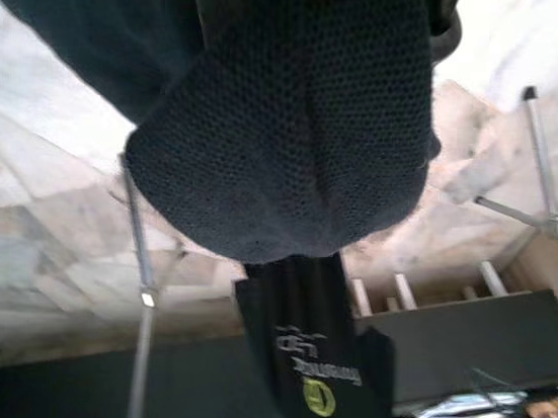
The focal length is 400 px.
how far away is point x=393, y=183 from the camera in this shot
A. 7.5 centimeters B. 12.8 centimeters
A
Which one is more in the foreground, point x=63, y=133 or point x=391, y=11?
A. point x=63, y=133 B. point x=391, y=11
B
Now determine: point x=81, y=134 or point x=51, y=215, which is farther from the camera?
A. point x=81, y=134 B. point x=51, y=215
B
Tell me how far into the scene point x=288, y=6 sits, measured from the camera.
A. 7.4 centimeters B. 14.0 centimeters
A
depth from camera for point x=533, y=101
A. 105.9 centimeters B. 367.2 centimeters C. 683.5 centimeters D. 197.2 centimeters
A
